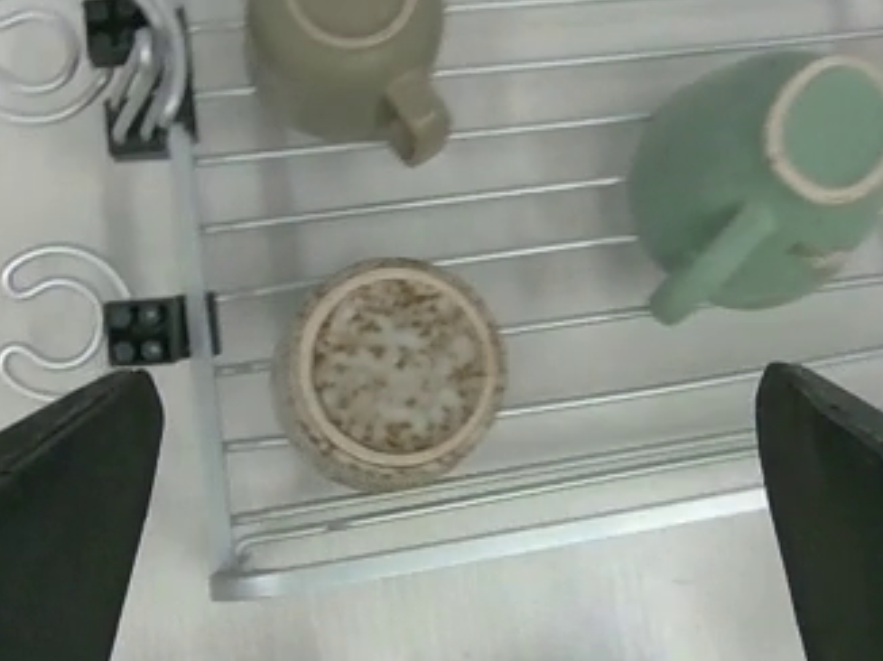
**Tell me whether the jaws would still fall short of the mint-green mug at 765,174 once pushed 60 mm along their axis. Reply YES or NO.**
YES

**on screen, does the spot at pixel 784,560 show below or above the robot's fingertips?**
Below

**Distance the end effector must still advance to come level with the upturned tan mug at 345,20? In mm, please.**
174 mm

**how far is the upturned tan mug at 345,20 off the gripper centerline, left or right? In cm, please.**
3.3 cm left

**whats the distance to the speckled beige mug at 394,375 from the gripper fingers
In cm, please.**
16.2 cm

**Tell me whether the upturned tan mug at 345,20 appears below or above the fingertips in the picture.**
Above

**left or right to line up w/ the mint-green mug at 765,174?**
Right

